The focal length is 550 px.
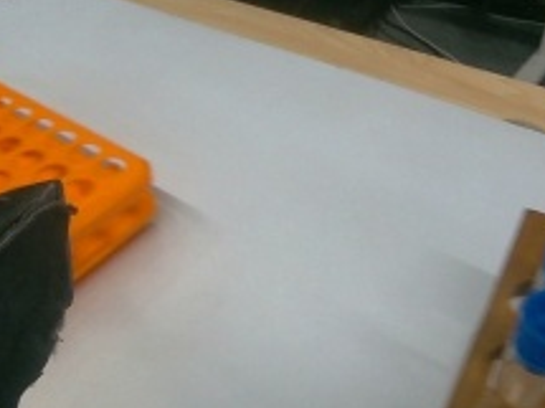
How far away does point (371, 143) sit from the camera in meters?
0.388

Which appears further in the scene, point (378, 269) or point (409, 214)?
point (409, 214)

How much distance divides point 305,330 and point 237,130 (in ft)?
0.581

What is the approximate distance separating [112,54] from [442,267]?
35.3 cm

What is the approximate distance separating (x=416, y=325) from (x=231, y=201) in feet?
0.445

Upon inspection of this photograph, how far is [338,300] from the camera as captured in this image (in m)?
0.293

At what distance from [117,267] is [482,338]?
206mm

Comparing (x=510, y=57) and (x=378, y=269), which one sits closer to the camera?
(x=378, y=269)

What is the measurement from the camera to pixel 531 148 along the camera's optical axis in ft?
1.241

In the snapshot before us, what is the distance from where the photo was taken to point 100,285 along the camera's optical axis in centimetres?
30.5

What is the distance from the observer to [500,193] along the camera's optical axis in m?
0.346

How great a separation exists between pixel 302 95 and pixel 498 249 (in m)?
0.196

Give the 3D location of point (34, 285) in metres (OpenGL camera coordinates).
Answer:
(-0.033, -0.011, -0.076)

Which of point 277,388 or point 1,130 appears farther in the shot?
point 1,130

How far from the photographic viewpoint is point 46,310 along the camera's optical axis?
8.0 centimetres

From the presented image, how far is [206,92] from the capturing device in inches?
17.53

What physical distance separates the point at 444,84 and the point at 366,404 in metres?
0.318

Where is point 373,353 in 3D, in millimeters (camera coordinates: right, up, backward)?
(49, -72, -269)

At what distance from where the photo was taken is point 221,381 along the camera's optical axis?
10.31 inches

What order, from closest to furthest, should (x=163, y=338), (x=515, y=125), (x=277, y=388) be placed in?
(x=277, y=388)
(x=163, y=338)
(x=515, y=125)

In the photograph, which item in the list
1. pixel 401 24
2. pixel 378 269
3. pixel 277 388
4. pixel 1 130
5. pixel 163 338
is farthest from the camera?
pixel 401 24

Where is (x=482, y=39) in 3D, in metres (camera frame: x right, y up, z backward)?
(0.690, 0.542, -1.783)

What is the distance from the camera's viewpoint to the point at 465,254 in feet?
1.024
